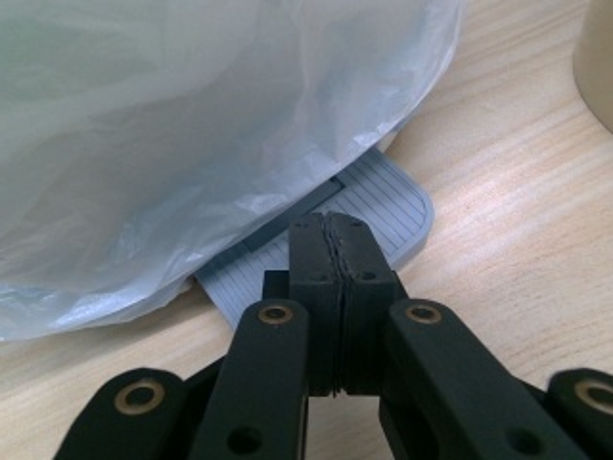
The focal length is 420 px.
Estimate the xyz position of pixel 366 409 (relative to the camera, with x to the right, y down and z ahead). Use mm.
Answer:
(15, 45, 105)

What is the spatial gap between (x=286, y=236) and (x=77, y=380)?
7.7 cm

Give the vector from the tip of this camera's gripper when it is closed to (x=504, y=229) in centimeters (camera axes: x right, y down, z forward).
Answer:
(5.3, -0.8, 1.2)

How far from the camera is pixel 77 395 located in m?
0.119

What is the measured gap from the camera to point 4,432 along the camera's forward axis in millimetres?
117

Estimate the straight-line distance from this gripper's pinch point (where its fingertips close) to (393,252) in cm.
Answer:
1.9

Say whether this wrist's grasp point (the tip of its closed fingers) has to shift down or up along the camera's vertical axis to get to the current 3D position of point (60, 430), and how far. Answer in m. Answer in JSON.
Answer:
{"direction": "down", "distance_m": 0.049}

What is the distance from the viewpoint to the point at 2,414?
120mm

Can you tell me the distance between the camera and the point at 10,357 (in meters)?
0.131

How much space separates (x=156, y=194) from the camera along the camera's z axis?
0.086 m

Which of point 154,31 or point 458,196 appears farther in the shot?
point 458,196

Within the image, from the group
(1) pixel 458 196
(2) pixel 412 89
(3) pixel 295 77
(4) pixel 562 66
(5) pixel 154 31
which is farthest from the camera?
(4) pixel 562 66

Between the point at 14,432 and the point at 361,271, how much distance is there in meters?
0.116

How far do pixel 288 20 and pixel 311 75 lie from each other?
1.6 centimetres

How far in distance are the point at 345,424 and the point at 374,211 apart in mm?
58

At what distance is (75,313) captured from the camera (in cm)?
9.5

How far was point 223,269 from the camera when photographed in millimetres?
117

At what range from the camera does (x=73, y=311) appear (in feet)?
0.311

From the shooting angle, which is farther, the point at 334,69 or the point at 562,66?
the point at 562,66

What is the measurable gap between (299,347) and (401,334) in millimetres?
15

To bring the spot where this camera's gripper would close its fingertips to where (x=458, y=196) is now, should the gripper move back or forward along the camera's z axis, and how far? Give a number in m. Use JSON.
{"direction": "forward", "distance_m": 0.021}

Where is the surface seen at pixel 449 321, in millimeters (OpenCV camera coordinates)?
(21, 13, 62)

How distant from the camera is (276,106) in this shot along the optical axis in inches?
3.41

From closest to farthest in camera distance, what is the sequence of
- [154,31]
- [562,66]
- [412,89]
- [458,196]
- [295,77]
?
[154,31] → [295,77] → [412,89] → [458,196] → [562,66]

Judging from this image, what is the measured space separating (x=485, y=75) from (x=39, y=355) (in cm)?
18.9

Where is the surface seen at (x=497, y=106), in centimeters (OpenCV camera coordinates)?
(7.0, -4.5, 15.5)
